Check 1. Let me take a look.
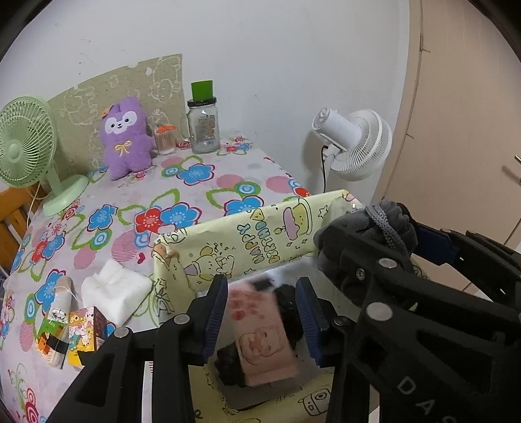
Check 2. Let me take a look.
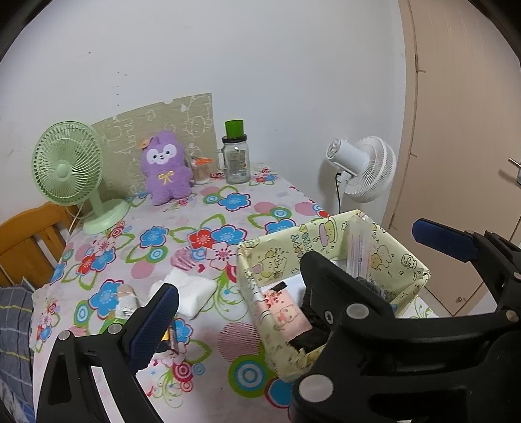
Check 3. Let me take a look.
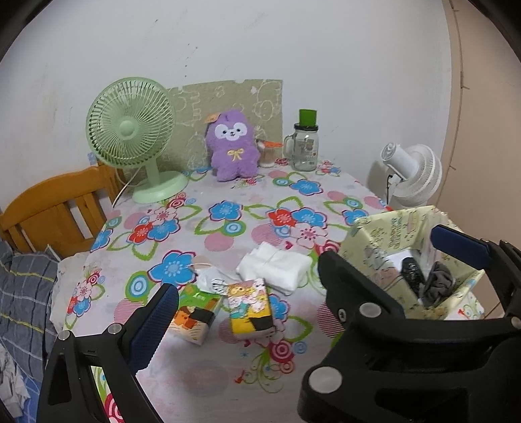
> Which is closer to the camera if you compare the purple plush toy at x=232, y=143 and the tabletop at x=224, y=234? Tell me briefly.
The tabletop, by the look of it.
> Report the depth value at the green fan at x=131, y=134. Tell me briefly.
Somewhere near 0.350 meters.
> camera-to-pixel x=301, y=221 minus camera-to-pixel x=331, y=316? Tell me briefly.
Just about 0.170 meters.
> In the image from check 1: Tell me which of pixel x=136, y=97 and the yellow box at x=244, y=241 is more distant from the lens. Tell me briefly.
Pixel x=136, y=97, I'd say.
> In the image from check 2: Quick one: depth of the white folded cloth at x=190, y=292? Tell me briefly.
Close to 0.261 meters.
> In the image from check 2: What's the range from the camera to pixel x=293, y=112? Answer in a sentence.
Its depth is about 0.718 meters.
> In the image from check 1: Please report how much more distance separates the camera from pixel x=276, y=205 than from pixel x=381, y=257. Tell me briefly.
Approximately 0.111 meters.
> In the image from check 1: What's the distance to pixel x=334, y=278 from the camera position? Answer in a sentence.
I'd say 0.107 meters.
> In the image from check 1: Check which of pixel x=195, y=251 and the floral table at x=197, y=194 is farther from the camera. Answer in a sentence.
That would be the floral table at x=197, y=194.
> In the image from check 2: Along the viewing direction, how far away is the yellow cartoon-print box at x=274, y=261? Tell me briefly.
Depth: 0.267 meters.
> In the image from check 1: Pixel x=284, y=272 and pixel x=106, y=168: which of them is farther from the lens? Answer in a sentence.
Pixel x=106, y=168 lies farther out.
